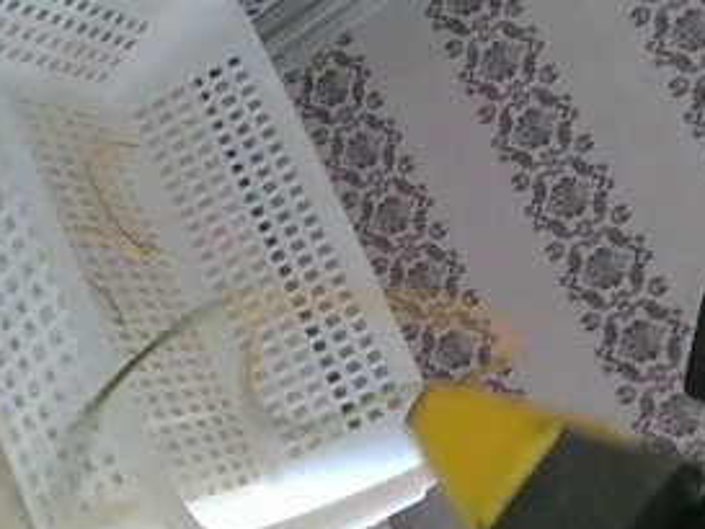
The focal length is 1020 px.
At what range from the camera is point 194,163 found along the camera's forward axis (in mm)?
667

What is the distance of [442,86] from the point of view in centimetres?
80.3

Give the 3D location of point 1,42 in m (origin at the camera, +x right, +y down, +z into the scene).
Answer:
(-0.190, -0.120, 0.585)

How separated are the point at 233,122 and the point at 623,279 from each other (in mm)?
295

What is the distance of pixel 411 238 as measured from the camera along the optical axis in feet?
2.650

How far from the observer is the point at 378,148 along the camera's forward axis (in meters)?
0.827

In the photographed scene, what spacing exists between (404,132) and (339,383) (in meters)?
0.269

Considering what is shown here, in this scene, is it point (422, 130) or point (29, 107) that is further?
point (422, 130)

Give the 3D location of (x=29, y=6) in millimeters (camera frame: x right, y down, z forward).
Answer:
(-173, -139, 579)

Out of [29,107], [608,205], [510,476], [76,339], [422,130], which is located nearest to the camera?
[510,476]

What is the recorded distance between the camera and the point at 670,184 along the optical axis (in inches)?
28.01

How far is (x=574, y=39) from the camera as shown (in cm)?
75.2

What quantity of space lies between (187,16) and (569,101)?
0.281m

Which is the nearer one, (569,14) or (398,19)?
(569,14)

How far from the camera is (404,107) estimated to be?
817mm

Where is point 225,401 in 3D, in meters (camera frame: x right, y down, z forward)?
(-0.075, 0.083, 0.618)

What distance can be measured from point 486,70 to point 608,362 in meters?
0.242

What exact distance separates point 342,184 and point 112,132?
22.8 centimetres

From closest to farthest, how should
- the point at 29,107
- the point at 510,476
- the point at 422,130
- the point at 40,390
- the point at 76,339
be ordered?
the point at 510,476, the point at 76,339, the point at 40,390, the point at 29,107, the point at 422,130

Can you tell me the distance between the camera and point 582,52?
749 millimetres

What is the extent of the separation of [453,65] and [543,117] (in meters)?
0.087

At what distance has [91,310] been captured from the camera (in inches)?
15.87
